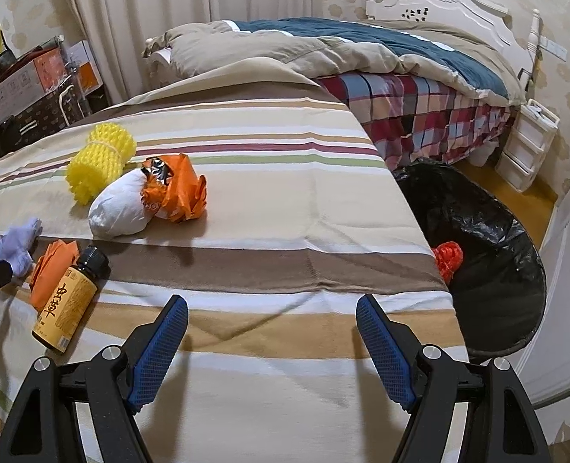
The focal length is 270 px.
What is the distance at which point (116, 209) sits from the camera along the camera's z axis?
145 millimetres

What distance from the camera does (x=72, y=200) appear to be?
0.637 feet

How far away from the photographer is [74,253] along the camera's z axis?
0.139 m

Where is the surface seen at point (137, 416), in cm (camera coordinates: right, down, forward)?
(-6.9, 8.9, 9.0)

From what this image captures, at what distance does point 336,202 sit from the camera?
185 mm

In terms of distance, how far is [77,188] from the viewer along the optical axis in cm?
17.1

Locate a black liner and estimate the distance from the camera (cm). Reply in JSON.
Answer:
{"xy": [488, 228], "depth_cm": 30.9}

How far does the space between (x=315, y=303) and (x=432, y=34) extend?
78.62 inches

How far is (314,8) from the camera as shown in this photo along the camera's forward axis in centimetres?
177.5

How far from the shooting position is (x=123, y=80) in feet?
4.584

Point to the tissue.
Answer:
[15, 248]

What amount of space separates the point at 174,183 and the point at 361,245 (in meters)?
0.119

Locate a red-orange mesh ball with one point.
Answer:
[447,258]

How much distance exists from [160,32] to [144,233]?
194.8 cm

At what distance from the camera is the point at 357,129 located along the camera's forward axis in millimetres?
264

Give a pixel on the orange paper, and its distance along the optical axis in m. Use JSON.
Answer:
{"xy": [50, 269], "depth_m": 0.124}

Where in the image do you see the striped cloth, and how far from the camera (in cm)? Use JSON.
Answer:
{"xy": [272, 220], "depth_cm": 17.4}

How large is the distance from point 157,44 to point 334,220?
129.5 cm

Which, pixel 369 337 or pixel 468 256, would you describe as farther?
pixel 468 256

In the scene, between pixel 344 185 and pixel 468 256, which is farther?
pixel 468 256

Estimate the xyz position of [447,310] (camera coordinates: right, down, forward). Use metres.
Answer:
(0.093, 0.045, 0.127)

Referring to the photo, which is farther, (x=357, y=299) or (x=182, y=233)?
(x=182, y=233)
